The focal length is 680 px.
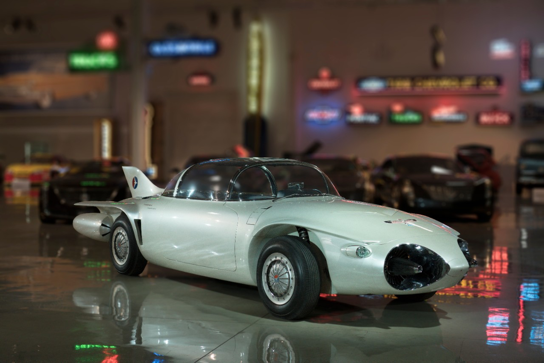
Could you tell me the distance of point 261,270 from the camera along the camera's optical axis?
5484mm

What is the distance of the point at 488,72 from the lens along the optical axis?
27.9 meters

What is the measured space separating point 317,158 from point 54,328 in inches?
409

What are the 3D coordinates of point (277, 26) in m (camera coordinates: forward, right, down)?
(28.92, 0.25, -6.62)

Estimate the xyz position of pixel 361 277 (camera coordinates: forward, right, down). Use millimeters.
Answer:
(5137, 680, 727)

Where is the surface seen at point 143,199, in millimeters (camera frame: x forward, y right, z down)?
(7184, -1366, 194)

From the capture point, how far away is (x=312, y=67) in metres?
29.2

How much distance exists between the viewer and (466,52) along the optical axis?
92.2 ft

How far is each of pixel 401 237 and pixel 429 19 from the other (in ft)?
81.7

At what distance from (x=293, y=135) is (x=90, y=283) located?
22712mm

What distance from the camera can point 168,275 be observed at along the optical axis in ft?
24.0

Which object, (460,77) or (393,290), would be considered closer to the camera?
(393,290)

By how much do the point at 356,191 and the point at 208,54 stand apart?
31.6ft

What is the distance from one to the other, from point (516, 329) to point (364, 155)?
24.2 m

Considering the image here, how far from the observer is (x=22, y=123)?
3394 cm

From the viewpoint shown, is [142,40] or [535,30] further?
[535,30]

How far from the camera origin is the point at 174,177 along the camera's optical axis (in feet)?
23.6

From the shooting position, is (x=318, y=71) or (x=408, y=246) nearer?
(x=408, y=246)

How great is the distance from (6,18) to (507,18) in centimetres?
2291

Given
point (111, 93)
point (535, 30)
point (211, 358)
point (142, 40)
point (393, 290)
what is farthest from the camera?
point (111, 93)

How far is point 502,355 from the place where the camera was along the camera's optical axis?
447 cm

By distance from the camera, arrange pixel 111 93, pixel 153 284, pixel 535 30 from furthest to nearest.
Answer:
pixel 111 93 > pixel 535 30 > pixel 153 284

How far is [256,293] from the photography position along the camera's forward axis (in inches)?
252
